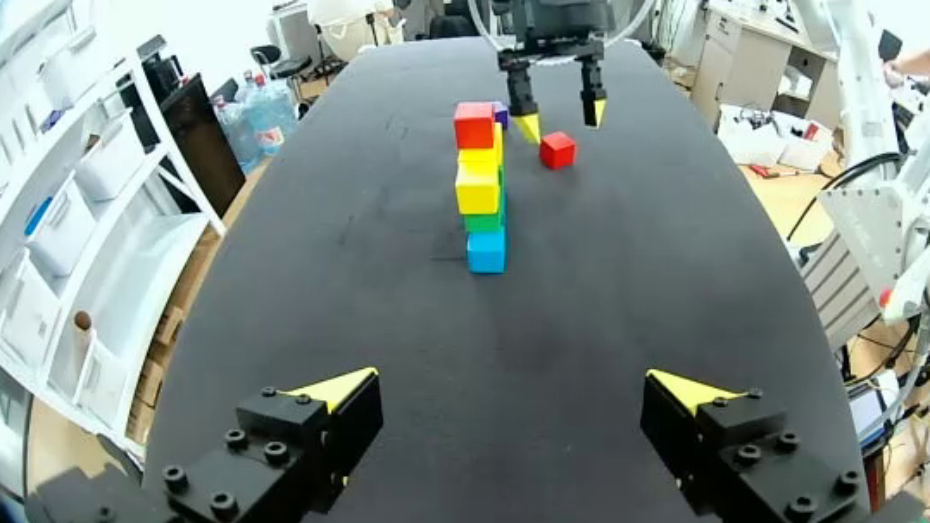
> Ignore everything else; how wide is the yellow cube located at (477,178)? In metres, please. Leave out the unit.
0.033
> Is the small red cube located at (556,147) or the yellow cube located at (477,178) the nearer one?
yellow cube
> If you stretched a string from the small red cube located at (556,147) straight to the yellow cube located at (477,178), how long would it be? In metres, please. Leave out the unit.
0.165
